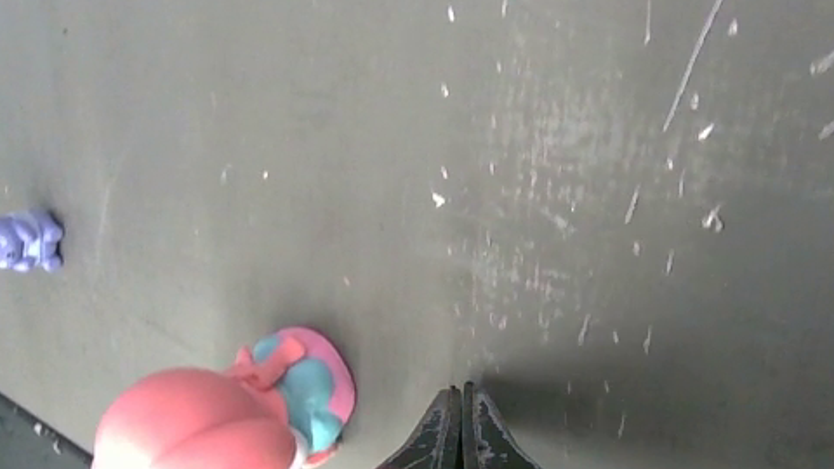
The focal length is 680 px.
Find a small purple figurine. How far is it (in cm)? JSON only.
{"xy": [19, 242], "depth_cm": 23.1}
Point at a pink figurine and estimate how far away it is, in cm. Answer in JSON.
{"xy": [197, 443], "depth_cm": 13.6}
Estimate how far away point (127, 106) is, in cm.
19.9
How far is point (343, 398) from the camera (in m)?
0.170
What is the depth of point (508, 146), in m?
0.131
